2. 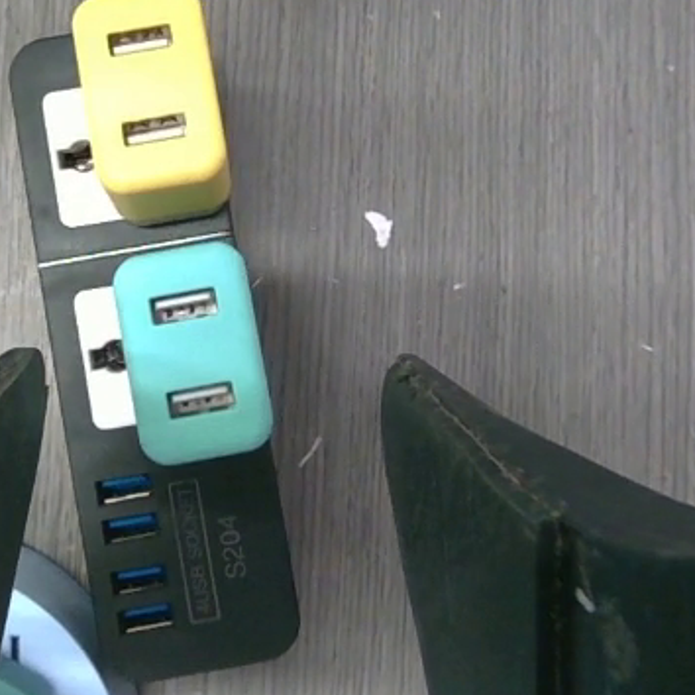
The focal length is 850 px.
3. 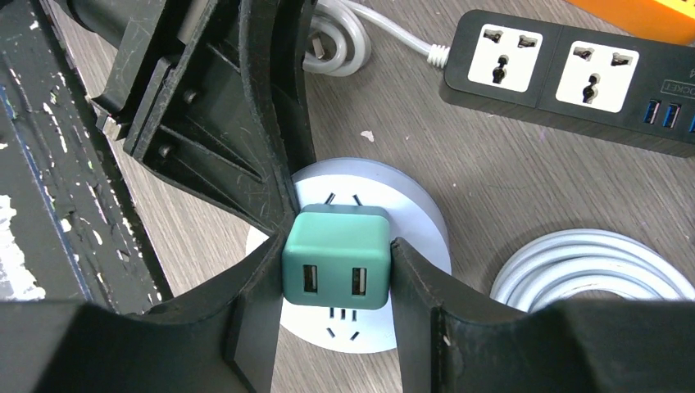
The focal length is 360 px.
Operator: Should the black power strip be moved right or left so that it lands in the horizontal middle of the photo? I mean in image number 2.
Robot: Right.
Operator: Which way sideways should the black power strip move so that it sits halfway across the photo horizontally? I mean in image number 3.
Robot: Left.
